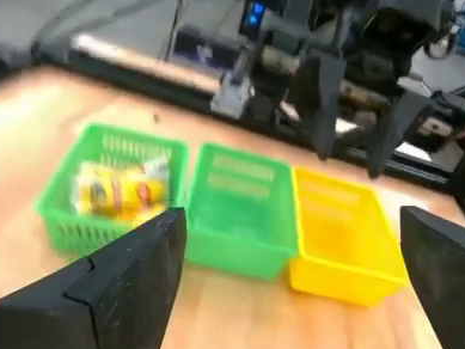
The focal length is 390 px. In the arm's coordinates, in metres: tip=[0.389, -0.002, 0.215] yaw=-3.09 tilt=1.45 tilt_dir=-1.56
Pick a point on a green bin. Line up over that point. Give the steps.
Green bin: at (242, 212)
Spot straight below the gripper: below the image
Offset right in the image: about 0.036 m
Offset up in the image: about 0.294 m
Image right, in the arm's axes = (cos(yaw), sin(yaw)) = (cos(-3.09), sin(-3.09)) = (-0.999, -0.052)
Image up, in the arm's axes = (-sin(yaw), cos(yaw)) = (0.052, -0.999)
Move = offset right * image right + offset up * image up = 0.036 * (-0.999, -0.052) + 0.294 * (0.052, -0.999) = (-0.021, -0.296) m
Goal = tip + move = (0.389, -0.002) + (-0.021, -0.296) = (0.368, -0.298) m
Distance to move = sqrt((-0.021)^2 + (-0.296)^2) = 0.297 m
Lined up before moving (within 0.02 m)? 0.297 >= 0.02, so no
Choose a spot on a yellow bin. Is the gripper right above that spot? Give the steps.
Yellow bin: at (366, 280)
Spot straight below the gripper: below the image
Offset right in the image: about 0.149 m
Offset up in the image: about 0.178 m
Image right, in the arm's axes = (cos(yaw), sin(yaw)) = (cos(-3.09), sin(-3.09)) = (-0.999, -0.052)
Image up, in the arm's axes = (-sin(yaw), cos(yaw)) = (0.052, -0.999)
Move = offset right * image right + offset up * image up = 0.149 * (-0.999, -0.052) + 0.178 * (0.052, -0.999) = (-0.140, -0.186) m
Goal = tip + move = (0.389, -0.002) + (-0.140, -0.186) = (0.249, -0.188) m
Distance to move = sqrt((-0.140)^2 + (-0.186)^2) = 0.233 m
Lined up (within 0.02 m)? 0.233 >= 0.02, so no
